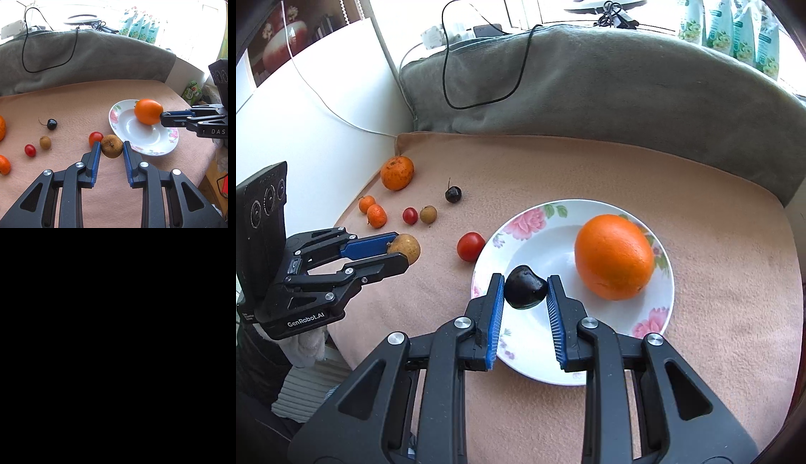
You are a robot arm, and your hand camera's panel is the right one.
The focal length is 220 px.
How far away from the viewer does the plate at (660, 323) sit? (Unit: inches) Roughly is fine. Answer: 5in
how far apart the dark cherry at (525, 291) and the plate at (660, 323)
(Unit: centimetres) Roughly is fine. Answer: 12cm
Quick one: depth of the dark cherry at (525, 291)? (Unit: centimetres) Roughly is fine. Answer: 11cm
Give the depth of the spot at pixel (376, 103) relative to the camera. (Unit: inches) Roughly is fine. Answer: 14in
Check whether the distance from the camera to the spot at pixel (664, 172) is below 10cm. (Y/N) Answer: N
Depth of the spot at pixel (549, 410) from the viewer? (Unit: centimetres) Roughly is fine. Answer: 13cm
